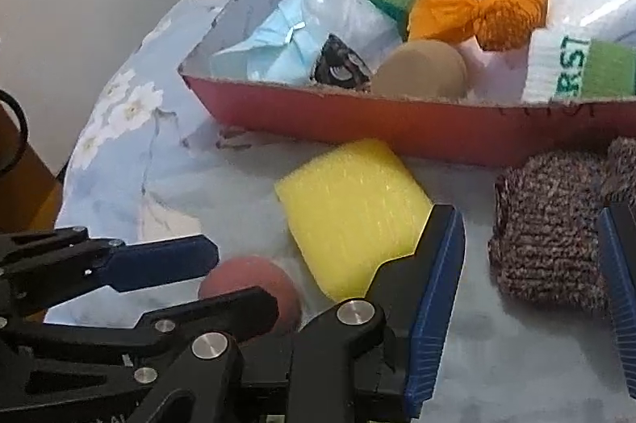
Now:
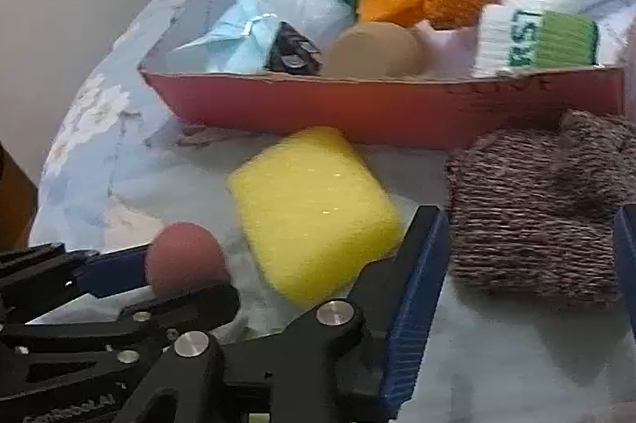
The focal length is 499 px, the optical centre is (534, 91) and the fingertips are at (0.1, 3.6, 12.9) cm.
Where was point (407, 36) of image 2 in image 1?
[455, 55]
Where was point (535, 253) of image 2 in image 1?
[582, 269]
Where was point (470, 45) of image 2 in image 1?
[518, 68]
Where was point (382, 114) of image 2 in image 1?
[432, 130]
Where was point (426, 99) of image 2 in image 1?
[478, 119]
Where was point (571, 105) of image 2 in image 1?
[618, 132]
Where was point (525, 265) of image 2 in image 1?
[572, 280]
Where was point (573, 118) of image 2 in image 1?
[622, 146]
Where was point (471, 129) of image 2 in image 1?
[521, 149]
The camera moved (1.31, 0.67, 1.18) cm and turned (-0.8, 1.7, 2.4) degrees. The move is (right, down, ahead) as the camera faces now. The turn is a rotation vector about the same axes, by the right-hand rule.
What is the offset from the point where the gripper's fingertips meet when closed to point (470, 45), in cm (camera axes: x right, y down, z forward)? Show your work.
In image 1: (518, 68)
Lens distortion: small
Without the rotation = (518, 68) rotated by (0.8, -1.7, -2.4) degrees = (502, 62)
Shift in x = 502 − 470 = 32 px
Pixels from centre = 502 − 534 = -32 px
Depth = (focal length × move right − pixels from centre × move ahead) ÷ shift = (499 × 1.31 − (-32) × 1.18) ÷ 32 = (653.69 − (-37.76)) ÷ 32 = 691.45 ÷ 32 = 21.6 cm
Right of the camera = (x − centre x) × depth ÷ focal length = (470 − 534) × 21.6 ÷ 499 = -2.8 cm
Down from the camera = (y − centre y) × depth ÷ focal length = (45 − 91) × 21.6 ÷ 499 = -2.0 cm
Offset = (right, down, depth) − fingertips = (-2.8, -2.0, 21.6) − (0.1, 3.6, 12.9) = (-2.9, -5.6, 8.7) cm
Between the fingers? no
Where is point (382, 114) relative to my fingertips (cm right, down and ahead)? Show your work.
In image 1: (432, 130)
Lens distortion: too large to triangulate
Depth by eye ≈ 19.6 cm
Right of the camera ≈ -6.2 cm
Down from the camera ≈ 0.9 cm
Offset = (right, down, depth) − fingertips = (-6.2, 0.9, 19.6) − (0.1, 3.6, 12.9) = (-6.3, -2.7, 6.7) cm
Between the fingers? no
